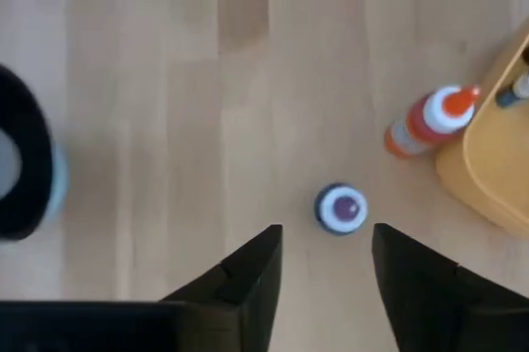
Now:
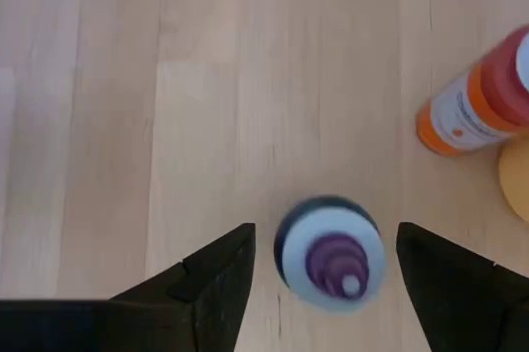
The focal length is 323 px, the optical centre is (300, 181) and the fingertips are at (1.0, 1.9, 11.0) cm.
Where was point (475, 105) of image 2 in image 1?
[410, 131]
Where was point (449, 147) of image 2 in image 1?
[402, 153]
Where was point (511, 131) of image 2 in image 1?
[429, 144]
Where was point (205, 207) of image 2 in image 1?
[259, 198]
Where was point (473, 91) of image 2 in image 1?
[408, 124]
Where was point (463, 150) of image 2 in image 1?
[410, 154]
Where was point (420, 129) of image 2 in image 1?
[386, 142]
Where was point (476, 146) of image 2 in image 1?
[416, 152]
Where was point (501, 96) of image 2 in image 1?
[419, 128]
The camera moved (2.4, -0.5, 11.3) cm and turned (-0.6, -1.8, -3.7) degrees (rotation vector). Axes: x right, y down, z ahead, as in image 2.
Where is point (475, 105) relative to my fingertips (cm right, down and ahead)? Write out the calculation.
Match in image 1: (410, 131)
Lens distortion: small
Corrected for the turn = (410, 131) rotated by (0.6, 1.8, 3.7) degrees = (425, 135)
Parallax in x = 425 - 475 = -50 px
Pixels from centre = 425 - 300 = 125 px
Depth = (focal length · move right - pixels from centre · move ahead) / parallax = (323 · 2.4 - 125 · 11.3) / (-50) = (775.2 - 1412.5) / (-50) = -637.3 / (-50) = 12.7 cm
Right of the camera = (x - centre x) · depth / focal length = (475 - 300) · 12.7 / 323 = 6.9 cm
Down from the camera = (y - centre y) · depth / focal length = (105 - 181) · 12.7 / 323 = -3.0 cm
Offset = (right, down, depth) - fingertips = (6.9, -3.0, 12.7) - (1.0, 1.9, 11.0) = (5.9, -4.9, 1.7) cm
Is that point where the fingertips would close? no
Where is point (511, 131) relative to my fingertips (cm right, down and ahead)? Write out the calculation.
Match in image 1: (429, 144)
Lens distortion: small
Corrected for the turn = (429, 144) rotated by (0.6, 1.8, 3.7) degrees = (443, 149)
Parallax in x = 443 - 511 = -68 px
Pixels from centre = 443 - 300 = 143 px
Depth = (focal length · move right - pixels from centre · move ahead) / parallax = (323 · 2.4 - 143 · 11.3) / (-68) = (775.2 - 1615.9) / (-68) = -840.7 / (-68) = 12.4 cm
Right of the camera = (x - centre x) · depth / focal length = (511 - 300) · 12.4 / 323 = 8.1 cm
Down from the camera = (y - centre y) · depth / focal length = (131 - 181) · 12.4 / 323 = -1.9 cm
Offset = (right, down, depth) - fingertips = (8.1, -1.9, 12.4) - (1.0, 1.9, 11.0) = (7.1, -3.8, 1.4) cm
Is that point where the fingertips would close? no
